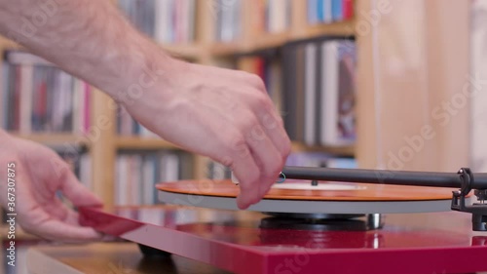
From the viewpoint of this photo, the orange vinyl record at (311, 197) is 113.4 cm away.
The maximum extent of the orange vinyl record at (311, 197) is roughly 29.5 cm.
